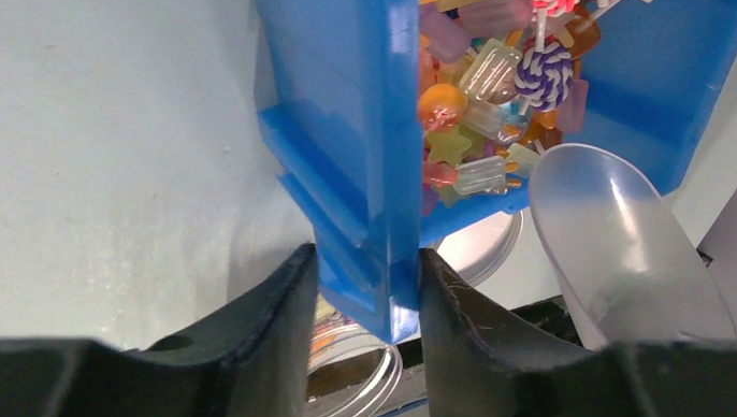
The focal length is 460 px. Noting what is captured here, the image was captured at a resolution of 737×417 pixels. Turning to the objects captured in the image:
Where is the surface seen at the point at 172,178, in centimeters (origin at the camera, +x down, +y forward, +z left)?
(-1.3, 20.0, 8.5)

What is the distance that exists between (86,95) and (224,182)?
0.217ft

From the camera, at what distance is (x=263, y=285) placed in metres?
0.107

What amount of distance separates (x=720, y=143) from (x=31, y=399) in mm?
625

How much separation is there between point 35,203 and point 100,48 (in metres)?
0.066

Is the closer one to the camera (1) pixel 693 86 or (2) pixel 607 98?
(1) pixel 693 86

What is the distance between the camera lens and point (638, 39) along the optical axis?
0.600 ft

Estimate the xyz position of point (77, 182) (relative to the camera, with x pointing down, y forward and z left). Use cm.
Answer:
(-1.0, 18.1, 11.4)

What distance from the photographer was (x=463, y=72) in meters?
0.187

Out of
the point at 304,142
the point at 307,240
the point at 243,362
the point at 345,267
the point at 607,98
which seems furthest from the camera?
the point at 307,240

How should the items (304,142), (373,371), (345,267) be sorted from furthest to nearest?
(373,371)
(304,142)
(345,267)

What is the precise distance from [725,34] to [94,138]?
0.769ft

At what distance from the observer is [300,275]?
11.4cm

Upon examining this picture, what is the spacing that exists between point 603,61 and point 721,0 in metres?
0.048

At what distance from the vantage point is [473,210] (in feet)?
0.775

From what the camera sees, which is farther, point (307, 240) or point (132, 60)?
point (307, 240)

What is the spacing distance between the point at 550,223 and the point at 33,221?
20.2 centimetres

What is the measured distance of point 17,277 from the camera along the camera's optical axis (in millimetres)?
189

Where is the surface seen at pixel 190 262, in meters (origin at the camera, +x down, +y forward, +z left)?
(0.027, 0.228, 0.088)

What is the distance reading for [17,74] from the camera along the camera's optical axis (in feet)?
0.502

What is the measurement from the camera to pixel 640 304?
0.615 ft

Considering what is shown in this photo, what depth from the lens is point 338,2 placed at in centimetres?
10.9

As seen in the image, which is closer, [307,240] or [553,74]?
[553,74]
